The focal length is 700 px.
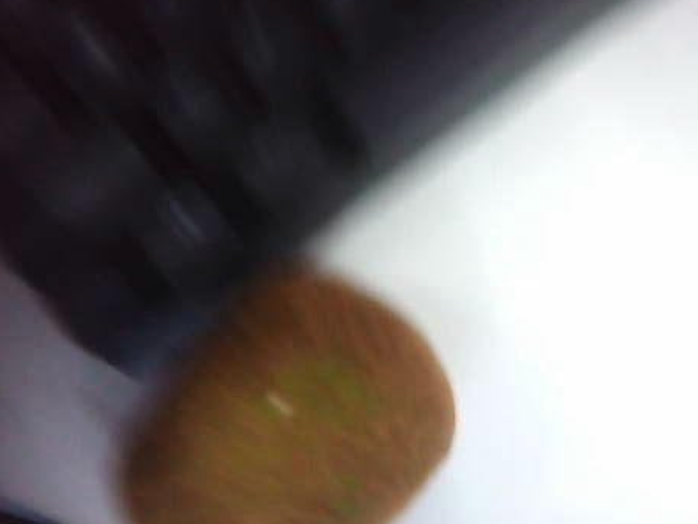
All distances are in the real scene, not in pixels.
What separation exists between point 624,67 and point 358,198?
7.1 centimetres

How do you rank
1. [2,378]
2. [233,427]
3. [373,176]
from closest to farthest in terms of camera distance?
[233,427]
[373,176]
[2,378]

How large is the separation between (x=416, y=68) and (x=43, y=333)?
11.2cm

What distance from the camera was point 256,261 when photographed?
0.14 m

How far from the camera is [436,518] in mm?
171

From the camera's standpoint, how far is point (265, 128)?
0.14 metres

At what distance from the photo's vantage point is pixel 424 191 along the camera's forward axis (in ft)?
0.55

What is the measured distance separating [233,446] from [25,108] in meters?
0.08

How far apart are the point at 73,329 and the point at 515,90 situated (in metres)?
0.11

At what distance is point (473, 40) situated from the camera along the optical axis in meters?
0.14

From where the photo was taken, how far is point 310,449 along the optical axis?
0.12 metres

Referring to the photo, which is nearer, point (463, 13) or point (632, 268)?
point (463, 13)

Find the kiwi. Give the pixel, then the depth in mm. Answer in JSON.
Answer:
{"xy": [291, 433], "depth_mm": 125}

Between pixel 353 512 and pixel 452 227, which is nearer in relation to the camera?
pixel 353 512

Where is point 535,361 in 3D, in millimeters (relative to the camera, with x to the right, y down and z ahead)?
(45, 24, 167)

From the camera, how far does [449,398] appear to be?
6.68 inches

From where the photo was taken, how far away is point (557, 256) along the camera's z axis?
16.6 centimetres

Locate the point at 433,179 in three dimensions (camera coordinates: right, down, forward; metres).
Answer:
(0.020, -0.020, 0.168)
